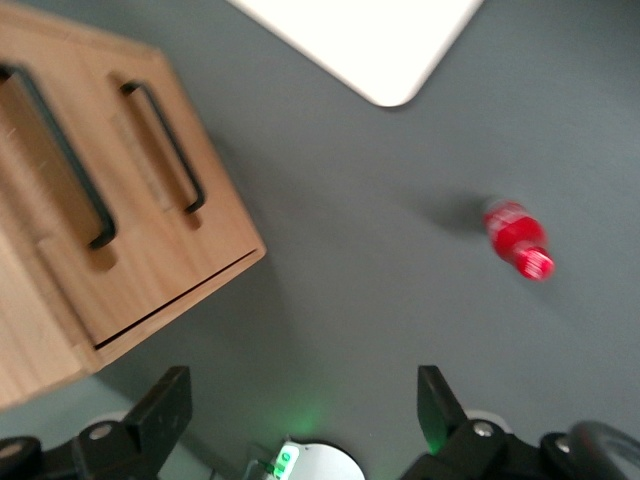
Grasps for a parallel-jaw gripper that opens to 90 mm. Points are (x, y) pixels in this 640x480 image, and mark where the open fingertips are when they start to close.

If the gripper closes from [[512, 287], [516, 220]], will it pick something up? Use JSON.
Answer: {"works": true}

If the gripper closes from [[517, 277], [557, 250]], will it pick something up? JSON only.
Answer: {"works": true}

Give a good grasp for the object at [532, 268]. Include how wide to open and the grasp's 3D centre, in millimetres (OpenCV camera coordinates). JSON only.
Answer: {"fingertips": [[505, 286], [555, 224]], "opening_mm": 75, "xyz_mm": [197, 16, 368]}

